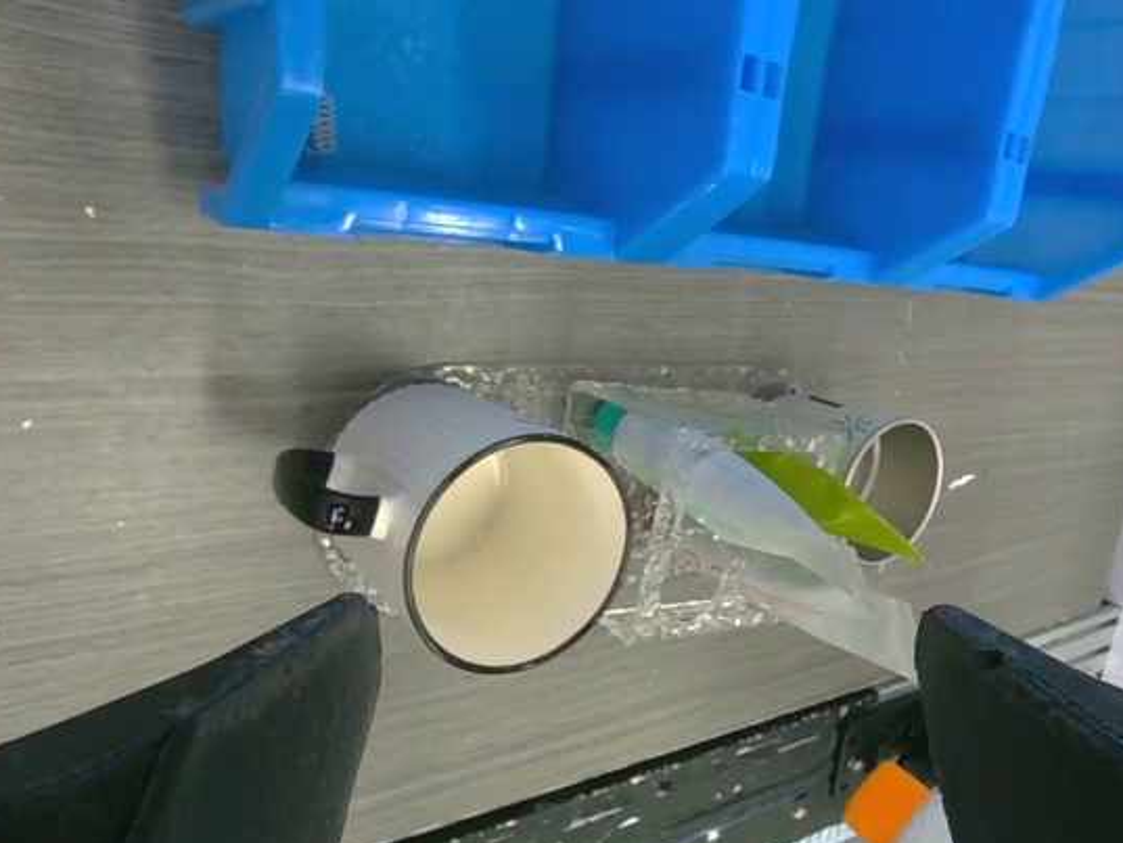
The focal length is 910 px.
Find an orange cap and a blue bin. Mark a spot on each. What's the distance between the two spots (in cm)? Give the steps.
Orange cap: pixel (885, 804), depth ≈ 30.1 cm
Blue bin: pixel (553, 126), depth ≈ 37.1 cm
Difference in the image plane ≈ 28.3 cm
Depth difference = 37.1 - 30.1 = 7.0 cm
Total distance = √(difference in the image plane² + depth difference²) = √(28.3² + 7.0²) = 29.2 cm
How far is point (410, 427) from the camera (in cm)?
32.5
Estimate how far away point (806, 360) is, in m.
0.511
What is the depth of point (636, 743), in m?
0.527
